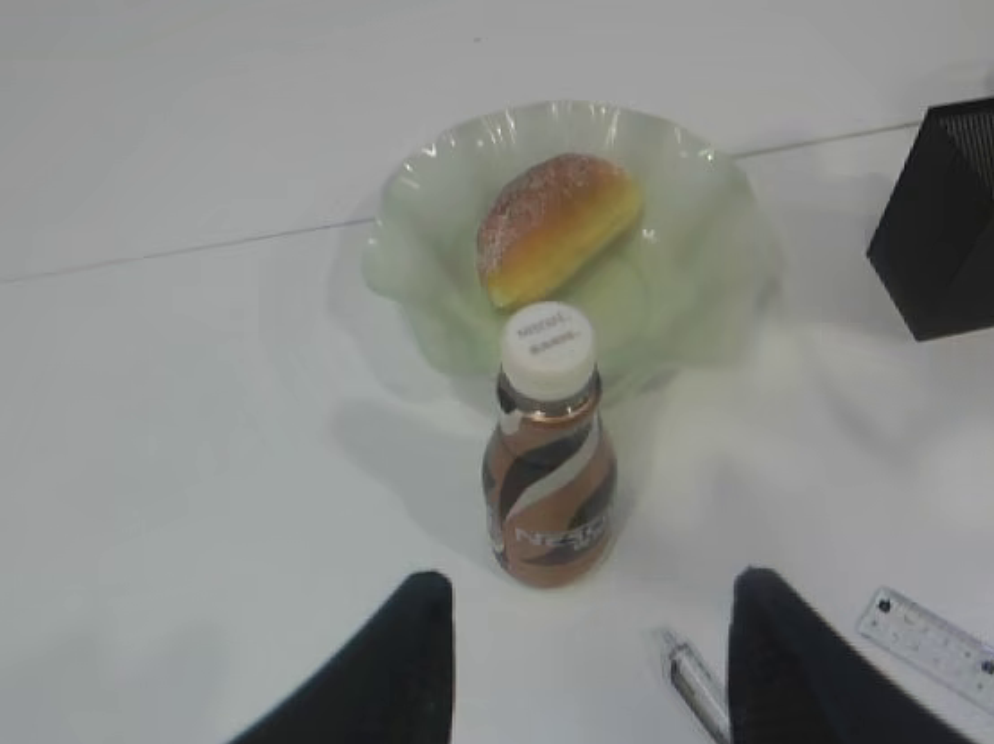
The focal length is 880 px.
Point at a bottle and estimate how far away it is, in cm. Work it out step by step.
Location: (548, 465)
Opposite edges: (488, 443), (610, 443)
Size in the image = 610 - 488 = 122 px
Physical size ≈ 4.8 cm
Distance = focal length · physical size / size in the image = 880 · 4.8 / 122 = 34.6 cm
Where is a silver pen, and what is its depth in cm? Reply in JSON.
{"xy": [688, 673], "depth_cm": 38.8}
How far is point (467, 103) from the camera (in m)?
0.610
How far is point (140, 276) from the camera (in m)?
0.516
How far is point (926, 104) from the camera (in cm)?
62.0
